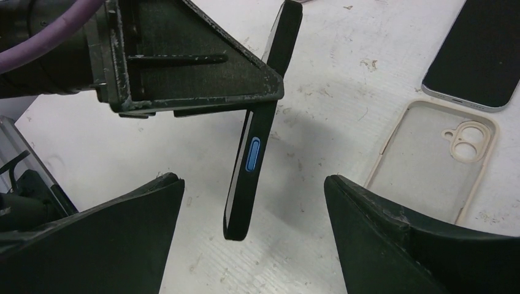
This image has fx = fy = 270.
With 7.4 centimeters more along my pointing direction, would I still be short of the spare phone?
Yep.
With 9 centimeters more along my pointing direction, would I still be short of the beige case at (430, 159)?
Nope.
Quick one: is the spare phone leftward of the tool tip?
Nope.
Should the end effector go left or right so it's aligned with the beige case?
Right.
